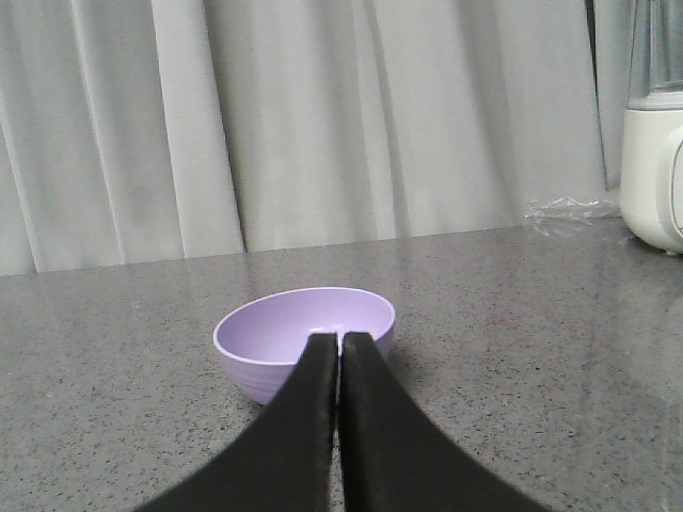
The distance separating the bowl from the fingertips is 32.6 centimetres.
